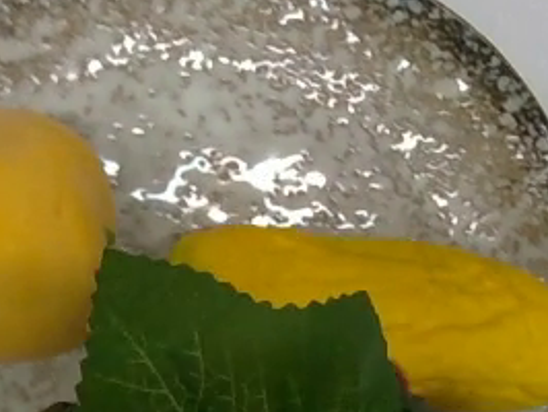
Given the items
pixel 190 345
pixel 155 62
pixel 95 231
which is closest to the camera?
pixel 190 345

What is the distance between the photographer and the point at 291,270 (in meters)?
0.201

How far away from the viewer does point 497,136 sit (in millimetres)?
253

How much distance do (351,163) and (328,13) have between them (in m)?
0.043

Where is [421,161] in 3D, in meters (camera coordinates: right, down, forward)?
(0.045, -0.013, 0.253)

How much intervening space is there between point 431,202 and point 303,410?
0.151 m

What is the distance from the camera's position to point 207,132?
0.237 metres

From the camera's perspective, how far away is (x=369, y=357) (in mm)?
120

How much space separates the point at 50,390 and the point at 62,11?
104 millimetres

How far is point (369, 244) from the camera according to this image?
21.8cm

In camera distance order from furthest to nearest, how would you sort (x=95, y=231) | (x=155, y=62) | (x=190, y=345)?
1. (x=155, y=62)
2. (x=95, y=231)
3. (x=190, y=345)

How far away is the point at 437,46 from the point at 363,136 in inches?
1.33

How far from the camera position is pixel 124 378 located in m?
0.109

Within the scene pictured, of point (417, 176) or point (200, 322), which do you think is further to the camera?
point (417, 176)

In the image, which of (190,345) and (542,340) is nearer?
(190,345)

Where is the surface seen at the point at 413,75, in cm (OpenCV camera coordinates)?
(4.1, -3.8, 24.9)

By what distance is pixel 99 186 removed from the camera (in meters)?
0.187

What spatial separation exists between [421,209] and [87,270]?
0.117 meters

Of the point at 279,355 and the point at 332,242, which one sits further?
the point at 332,242

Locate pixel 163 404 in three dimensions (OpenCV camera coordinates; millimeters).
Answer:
(-15, 27, 108)

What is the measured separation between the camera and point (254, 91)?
241 mm

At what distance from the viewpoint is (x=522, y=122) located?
25.2cm

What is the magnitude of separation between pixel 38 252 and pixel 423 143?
0.426 ft
